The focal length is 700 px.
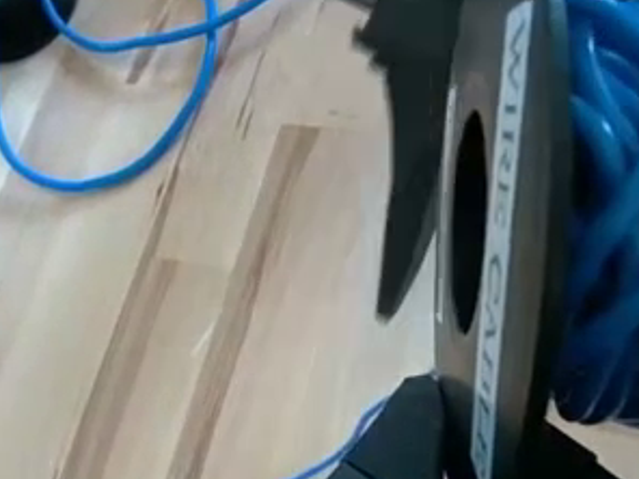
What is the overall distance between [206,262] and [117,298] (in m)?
0.04

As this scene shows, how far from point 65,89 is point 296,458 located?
0.740 ft

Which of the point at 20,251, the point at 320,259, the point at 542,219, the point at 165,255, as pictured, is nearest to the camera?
the point at 542,219

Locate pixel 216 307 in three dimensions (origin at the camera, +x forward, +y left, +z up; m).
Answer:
(0.281, 0.040, -0.028)

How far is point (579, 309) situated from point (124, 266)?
253 millimetres

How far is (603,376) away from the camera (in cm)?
7.7

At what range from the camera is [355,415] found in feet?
0.80

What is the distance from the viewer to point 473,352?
8.4 cm

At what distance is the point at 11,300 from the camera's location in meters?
0.31

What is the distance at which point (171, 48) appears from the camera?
35.3 cm

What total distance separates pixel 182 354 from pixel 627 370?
21.9 centimetres

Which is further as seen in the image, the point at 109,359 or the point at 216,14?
the point at 216,14

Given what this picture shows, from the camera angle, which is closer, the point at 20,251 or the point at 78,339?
the point at 78,339

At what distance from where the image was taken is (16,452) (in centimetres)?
27.7

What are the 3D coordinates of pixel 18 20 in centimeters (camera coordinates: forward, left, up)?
(37.4, 15.2, 11.0)

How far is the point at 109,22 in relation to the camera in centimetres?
37.6

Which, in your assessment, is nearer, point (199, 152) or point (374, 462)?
point (374, 462)

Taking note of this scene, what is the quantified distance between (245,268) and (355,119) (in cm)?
7.9

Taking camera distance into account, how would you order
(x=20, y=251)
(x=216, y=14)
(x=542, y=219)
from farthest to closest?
(x=216, y=14)
(x=20, y=251)
(x=542, y=219)

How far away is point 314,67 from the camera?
0.32 metres

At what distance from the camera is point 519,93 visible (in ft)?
0.24

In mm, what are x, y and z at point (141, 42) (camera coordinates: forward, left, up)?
(353, 86, 95)

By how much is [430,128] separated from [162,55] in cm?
20.8
